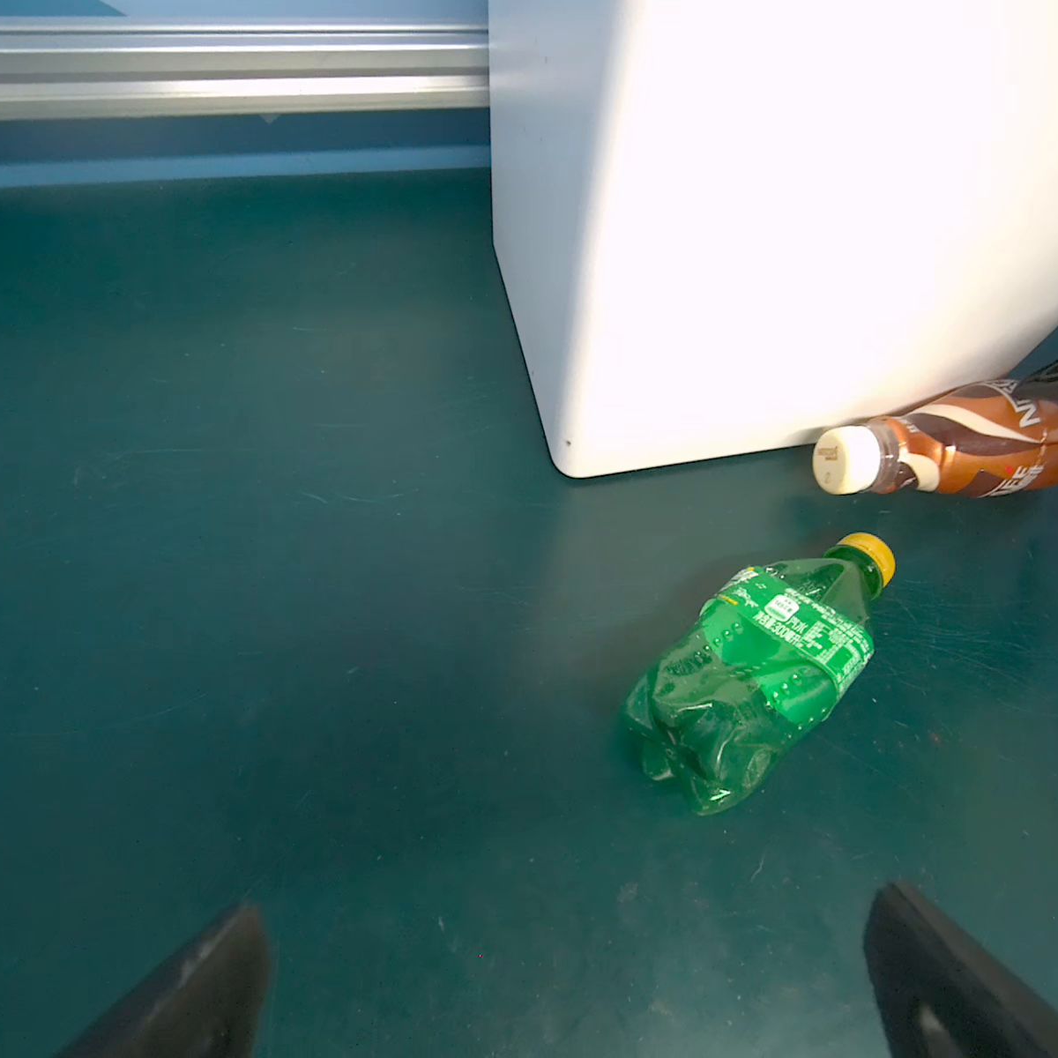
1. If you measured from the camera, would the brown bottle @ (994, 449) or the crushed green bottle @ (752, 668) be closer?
The crushed green bottle is nearer the lens.
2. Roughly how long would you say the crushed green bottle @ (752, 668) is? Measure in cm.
15.7 centimetres or so.
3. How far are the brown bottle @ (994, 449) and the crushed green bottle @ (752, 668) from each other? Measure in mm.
roughly 172 millimetres
